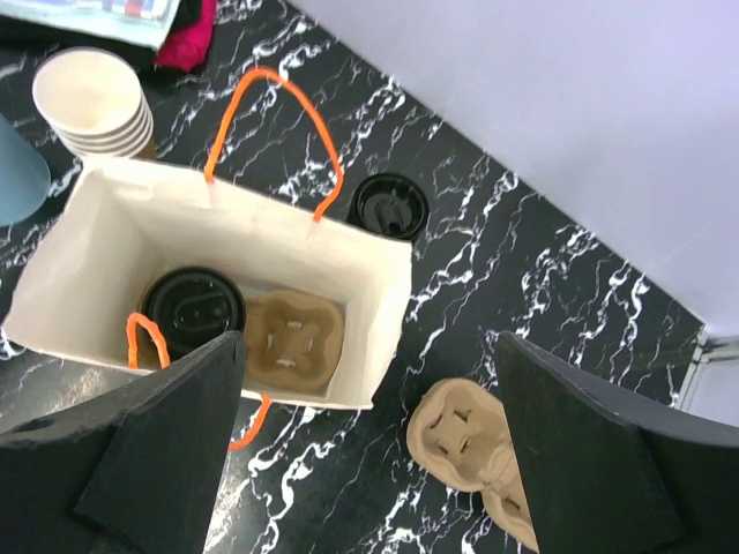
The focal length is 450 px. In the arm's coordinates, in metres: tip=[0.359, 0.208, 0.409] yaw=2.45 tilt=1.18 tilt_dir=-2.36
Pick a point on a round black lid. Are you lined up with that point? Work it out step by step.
Round black lid: pixel (388, 202)
Going straight down, the gripper lands at: (291, 399)
Error right in the image: about 0.100 m
Error up in the image: about 0.226 m
Image right, in the arm's axes = (cos(yaw), sin(yaw)) = (cos(2.45), sin(2.45)) = (-0.770, 0.638)
Image up, in the arm's axes = (-sin(yaw), cos(yaw)) = (-0.638, -0.770)
Move = error right * image right + error up * image up = 0.100 * (-0.770, 0.638) + 0.226 * (-0.638, -0.770) = (-0.221, -0.110) m
Goal = tip + move = (0.359, 0.208) + (-0.221, -0.110) = (0.138, 0.098) m
Length of the move = sqrt((-0.221)^2 + (-0.110)^2) = 0.247 m
Lined up (within 0.02 m)? 0.247 >= 0.02, so no
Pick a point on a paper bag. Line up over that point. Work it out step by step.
Paper bag: pixel (140, 219)
Going straight down, the gripper lands at: (291, 399)
Error right in the image: about -0.131 m
Error up in the image: about 0.121 m
Image right, in the arm's axes = (cos(yaw), sin(yaw)) = (cos(2.45), sin(2.45)) = (-0.770, 0.638)
Image up, in the arm's axes = (-sin(yaw), cos(yaw)) = (-0.638, -0.770)
Move = error right * image right + error up * image up = -0.131 * (-0.770, 0.638) + 0.121 * (-0.638, -0.770) = (0.024, -0.177) m
Goal = tip + move = (0.359, 0.208) + (0.024, -0.177) = (0.383, 0.031) m
Length of the move = sqrt(0.024^2 + (-0.177)^2) = 0.179 m
Lined up already (within 0.02 m)? 0.179 >= 0.02, so no
